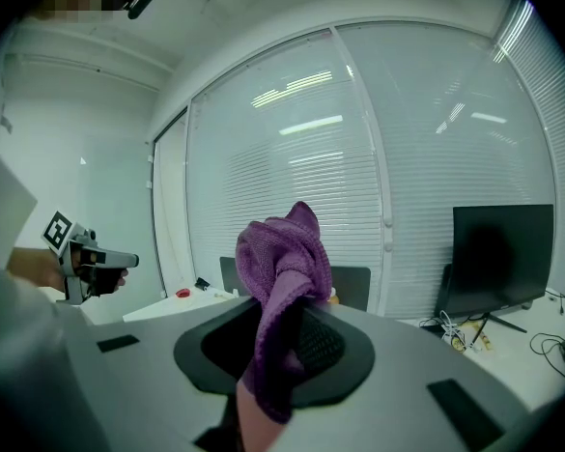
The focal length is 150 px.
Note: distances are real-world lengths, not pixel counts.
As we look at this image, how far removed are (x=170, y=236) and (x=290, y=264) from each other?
2043mm

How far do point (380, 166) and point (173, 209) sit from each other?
6.401 feet

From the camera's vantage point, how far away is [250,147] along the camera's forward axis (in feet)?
2.362

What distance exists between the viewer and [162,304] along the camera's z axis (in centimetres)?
64.8

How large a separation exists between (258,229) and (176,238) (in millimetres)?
1910

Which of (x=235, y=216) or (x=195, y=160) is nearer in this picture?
(x=235, y=216)

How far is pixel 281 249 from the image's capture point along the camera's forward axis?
0.336 feet

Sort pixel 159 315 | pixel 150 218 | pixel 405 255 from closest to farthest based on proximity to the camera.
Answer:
pixel 405 255
pixel 159 315
pixel 150 218

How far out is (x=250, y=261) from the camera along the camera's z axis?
0.107 meters

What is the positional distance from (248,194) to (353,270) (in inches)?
23.66

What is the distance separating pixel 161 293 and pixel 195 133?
73.19 inches

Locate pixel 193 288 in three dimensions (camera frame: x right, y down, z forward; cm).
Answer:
(-63.0, 44.3, 89.2)

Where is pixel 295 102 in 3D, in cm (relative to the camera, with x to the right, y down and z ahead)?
(6.5, -60.6, 59.8)

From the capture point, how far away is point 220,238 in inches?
33.57

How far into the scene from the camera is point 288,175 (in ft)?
2.109

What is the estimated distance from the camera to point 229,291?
32.24 inches

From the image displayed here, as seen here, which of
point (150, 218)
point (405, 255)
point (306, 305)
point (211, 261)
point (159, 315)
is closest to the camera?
point (306, 305)

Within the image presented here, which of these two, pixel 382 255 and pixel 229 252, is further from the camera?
pixel 229 252

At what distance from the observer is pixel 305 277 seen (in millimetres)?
95

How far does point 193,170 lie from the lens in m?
0.948

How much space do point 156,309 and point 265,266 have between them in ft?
3.112

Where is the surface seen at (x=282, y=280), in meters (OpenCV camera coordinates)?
(0.000, 0.037, 0.095)

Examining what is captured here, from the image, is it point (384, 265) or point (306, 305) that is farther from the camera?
point (384, 265)
